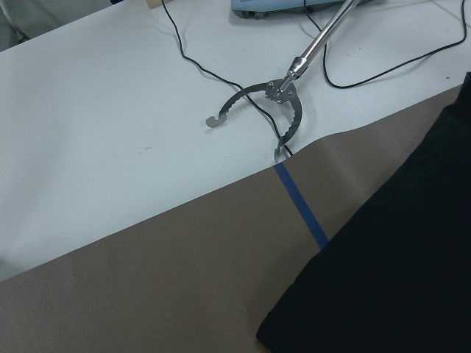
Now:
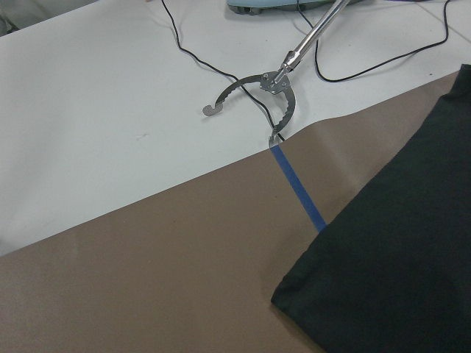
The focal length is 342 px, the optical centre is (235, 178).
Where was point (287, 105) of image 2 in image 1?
[293, 115]
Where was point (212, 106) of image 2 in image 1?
[215, 117]
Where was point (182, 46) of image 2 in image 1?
[185, 54]
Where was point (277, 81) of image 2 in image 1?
[282, 90]
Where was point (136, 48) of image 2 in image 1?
[139, 58]
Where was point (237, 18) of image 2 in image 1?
[242, 22]
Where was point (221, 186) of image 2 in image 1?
[221, 208]
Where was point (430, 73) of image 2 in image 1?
[447, 77]
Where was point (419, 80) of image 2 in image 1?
[435, 84]
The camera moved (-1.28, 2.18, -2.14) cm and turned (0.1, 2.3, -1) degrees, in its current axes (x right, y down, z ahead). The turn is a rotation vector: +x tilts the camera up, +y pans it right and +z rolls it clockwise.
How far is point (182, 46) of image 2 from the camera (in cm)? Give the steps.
Match in image 1: (185, 54)
Lens distortion: small
With the camera's turn undone = (185, 54) rotated by (-0.1, -2.3, 1) degrees = (173, 53)
Shift in x = 173 - 182 = -9 px, too small to triangulate
Depth by eye: about 68.4 cm
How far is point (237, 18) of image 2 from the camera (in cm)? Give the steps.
Match in image 1: (242, 22)
Lens distortion: small
With the camera's turn undone = (242, 22) rotated by (-0.1, -2.3, 1) degrees = (231, 23)
Shift in x = 231 - 237 = -6 px, too small to triangulate
Depth by eye: about 70.8 cm
